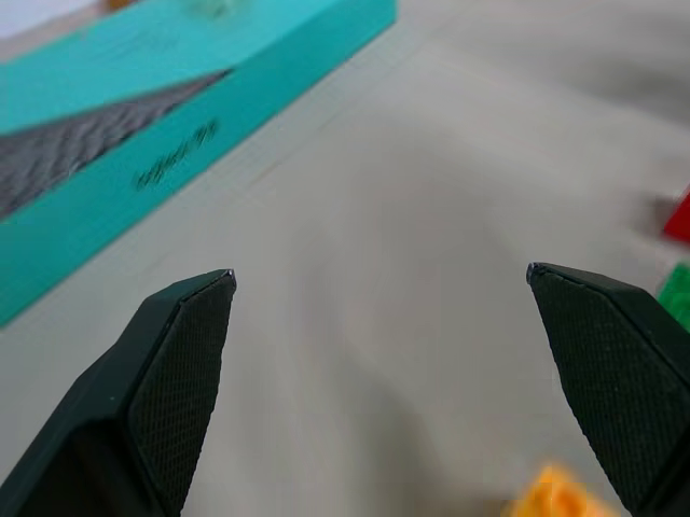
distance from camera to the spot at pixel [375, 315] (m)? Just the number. 0.178
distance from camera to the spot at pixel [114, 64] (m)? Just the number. 0.268
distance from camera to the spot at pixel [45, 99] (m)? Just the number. 0.244
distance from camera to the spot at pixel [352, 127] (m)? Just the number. 0.276
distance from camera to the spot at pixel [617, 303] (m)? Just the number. 0.072
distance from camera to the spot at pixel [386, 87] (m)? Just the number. 0.306
